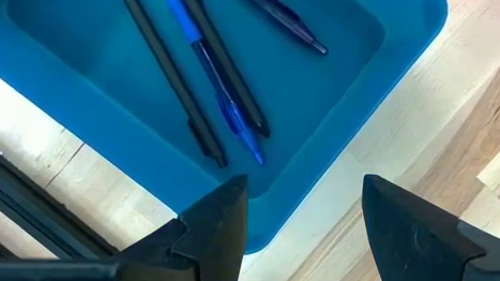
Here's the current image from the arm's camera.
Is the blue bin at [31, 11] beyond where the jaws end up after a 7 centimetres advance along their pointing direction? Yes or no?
yes
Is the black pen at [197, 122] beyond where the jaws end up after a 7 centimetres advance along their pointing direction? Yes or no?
yes
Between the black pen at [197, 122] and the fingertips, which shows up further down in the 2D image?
the fingertips
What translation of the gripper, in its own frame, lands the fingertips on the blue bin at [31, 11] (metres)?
left: 0.190, up: 0.053 and forward: 0.165
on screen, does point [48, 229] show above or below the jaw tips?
below
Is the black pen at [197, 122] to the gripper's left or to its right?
left
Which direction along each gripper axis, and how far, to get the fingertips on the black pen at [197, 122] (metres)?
left: 0.069, down: 0.023 and forward: 0.139
